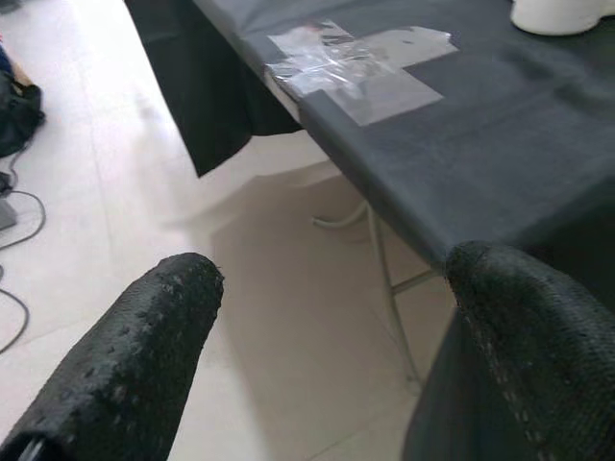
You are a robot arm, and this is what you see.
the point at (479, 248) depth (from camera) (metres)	0.092
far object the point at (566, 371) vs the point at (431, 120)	point at (431, 120)
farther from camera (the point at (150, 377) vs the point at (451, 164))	point at (451, 164)
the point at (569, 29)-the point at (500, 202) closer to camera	point at (500, 202)
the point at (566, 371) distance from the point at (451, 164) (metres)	0.162
